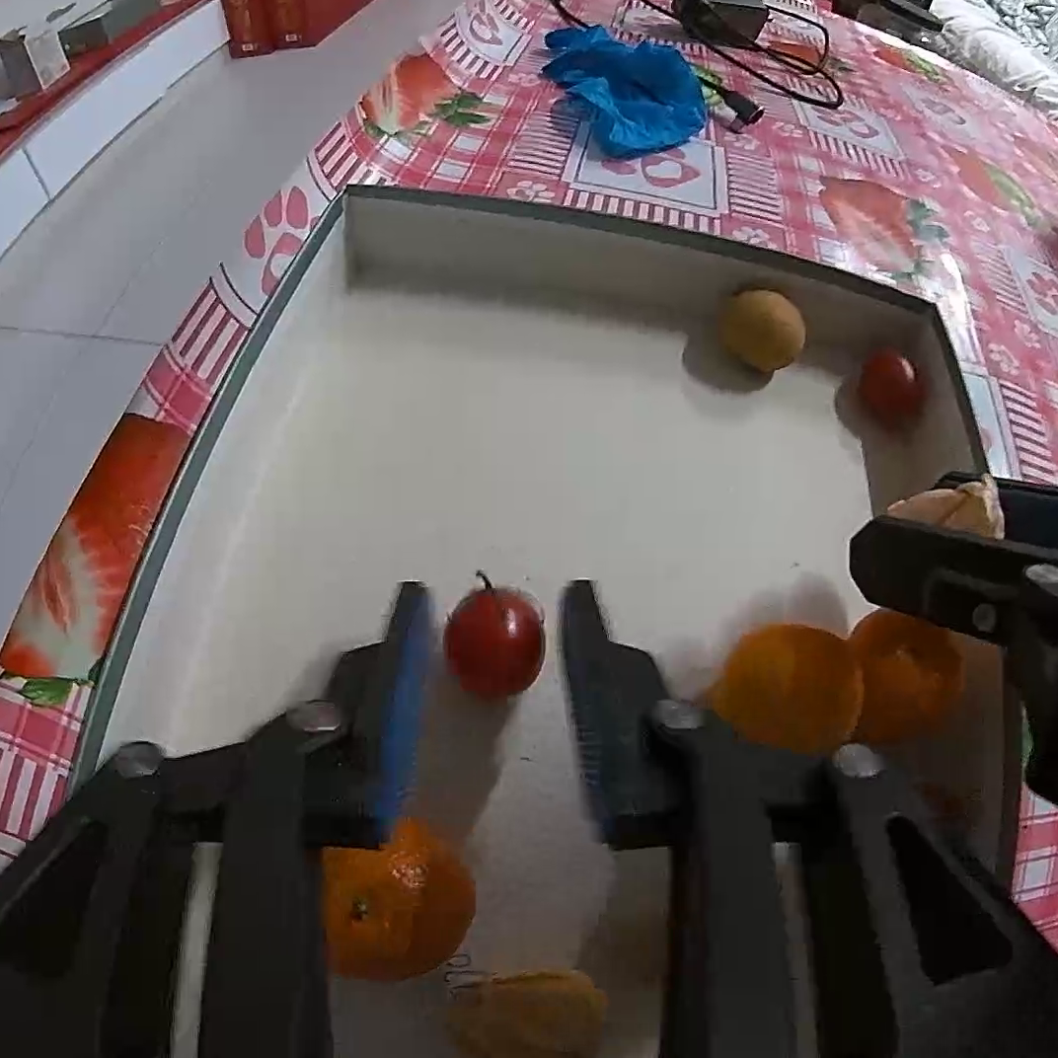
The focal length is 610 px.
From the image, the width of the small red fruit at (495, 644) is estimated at 1 in.
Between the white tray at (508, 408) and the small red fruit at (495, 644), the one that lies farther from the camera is the white tray.
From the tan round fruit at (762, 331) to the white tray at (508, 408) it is 3 in.
